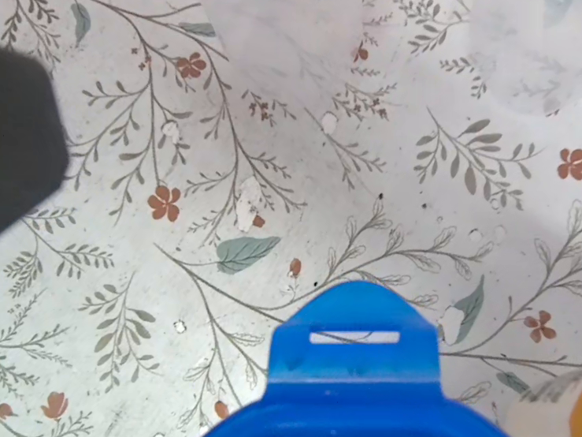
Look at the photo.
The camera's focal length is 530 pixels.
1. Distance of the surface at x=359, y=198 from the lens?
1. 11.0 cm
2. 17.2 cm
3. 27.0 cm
3.
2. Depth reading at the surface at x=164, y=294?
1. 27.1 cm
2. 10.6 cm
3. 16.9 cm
1.
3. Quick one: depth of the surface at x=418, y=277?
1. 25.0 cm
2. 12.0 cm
1.
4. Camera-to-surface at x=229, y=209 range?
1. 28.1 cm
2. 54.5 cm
1.
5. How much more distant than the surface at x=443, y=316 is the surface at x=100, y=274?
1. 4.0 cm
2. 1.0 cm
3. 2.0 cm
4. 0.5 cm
1.
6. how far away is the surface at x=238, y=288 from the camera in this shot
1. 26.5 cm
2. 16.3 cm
1.
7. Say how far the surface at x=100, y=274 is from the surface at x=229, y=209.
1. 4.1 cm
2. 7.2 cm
2.
